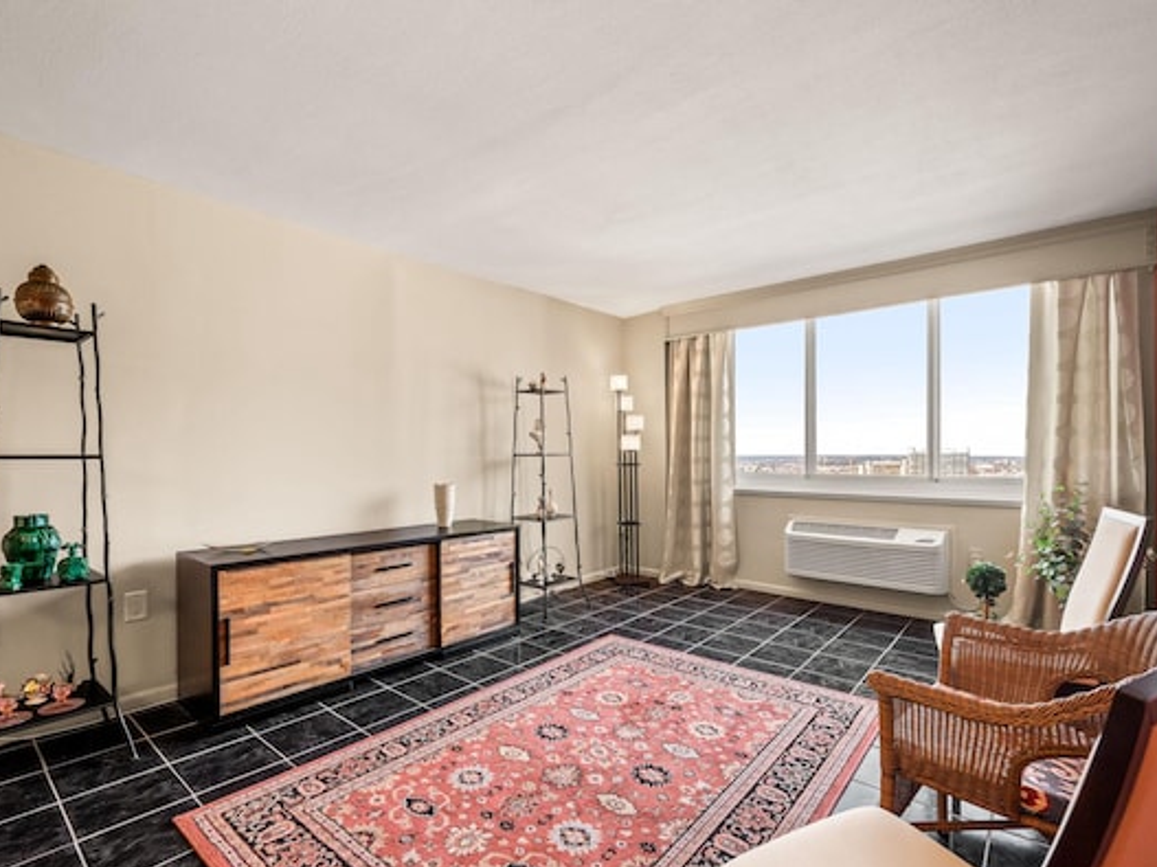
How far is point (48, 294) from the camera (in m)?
2.336
